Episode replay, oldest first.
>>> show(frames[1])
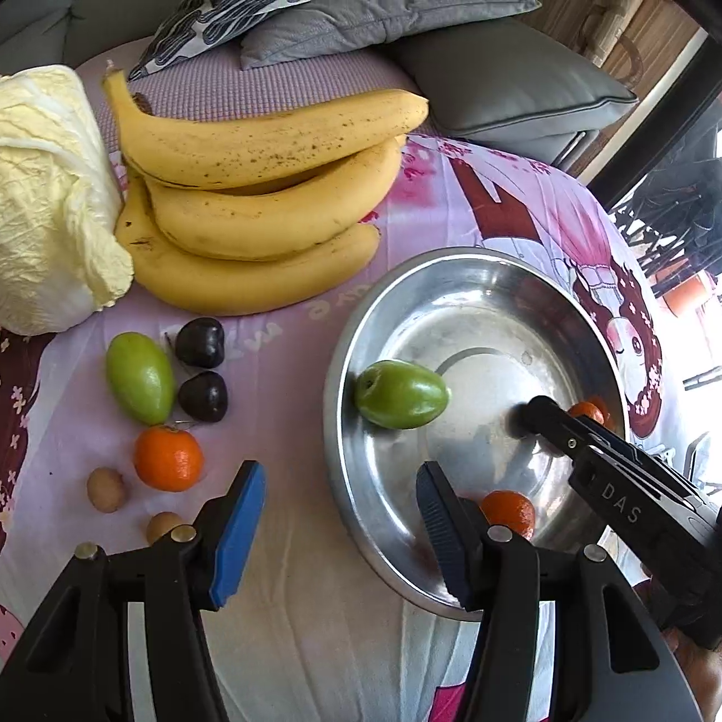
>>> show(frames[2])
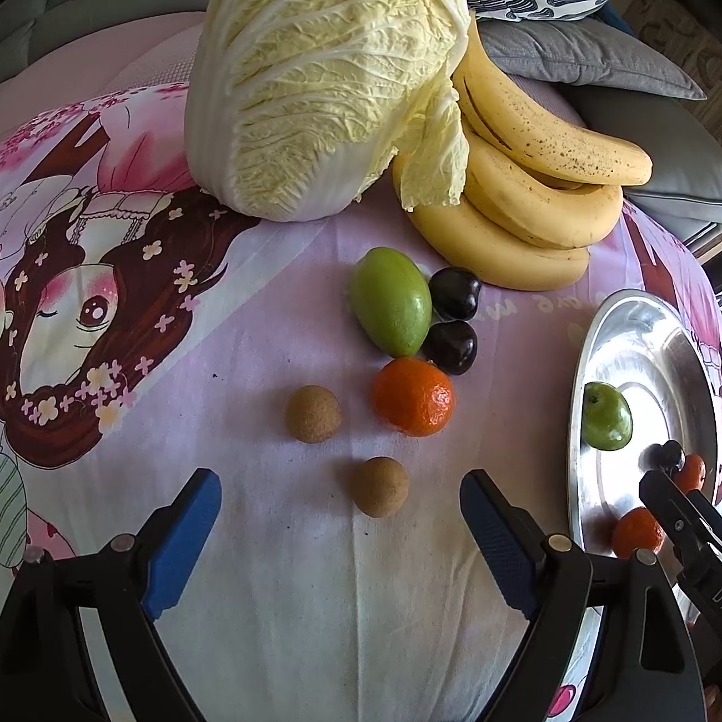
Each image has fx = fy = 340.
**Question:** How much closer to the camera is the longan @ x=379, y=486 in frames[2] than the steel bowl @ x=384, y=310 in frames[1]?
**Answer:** 5.3 centimeters

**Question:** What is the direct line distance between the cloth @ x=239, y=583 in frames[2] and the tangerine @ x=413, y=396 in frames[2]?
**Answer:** 11.7 centimeters

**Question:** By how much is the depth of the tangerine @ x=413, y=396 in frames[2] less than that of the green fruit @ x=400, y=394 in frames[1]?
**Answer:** 2.6 centimeters

